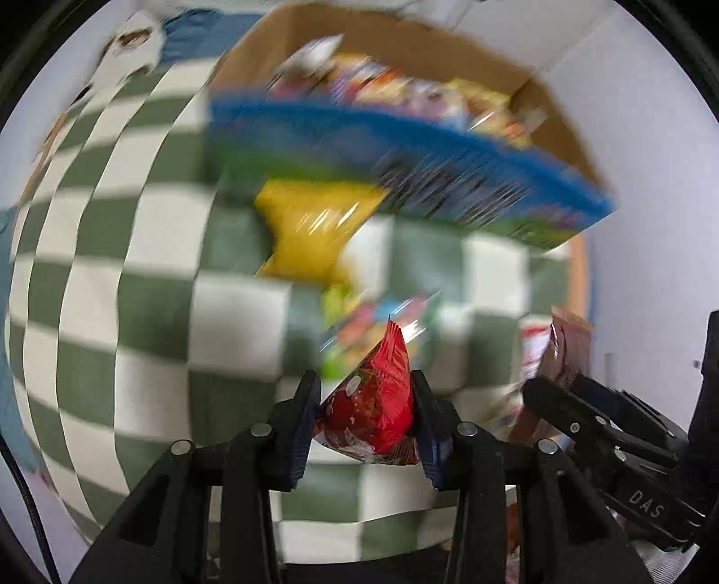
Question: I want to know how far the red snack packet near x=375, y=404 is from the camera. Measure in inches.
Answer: 3.4 inches

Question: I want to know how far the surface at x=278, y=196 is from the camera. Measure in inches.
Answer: 7.2 inches

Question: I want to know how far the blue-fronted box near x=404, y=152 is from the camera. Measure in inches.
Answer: 6.1 inches

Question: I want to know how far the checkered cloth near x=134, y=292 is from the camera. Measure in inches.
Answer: 6.7 inches

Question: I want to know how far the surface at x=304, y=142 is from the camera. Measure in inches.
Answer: 5.8 inches

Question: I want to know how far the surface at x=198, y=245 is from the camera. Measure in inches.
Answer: 7.5 inches

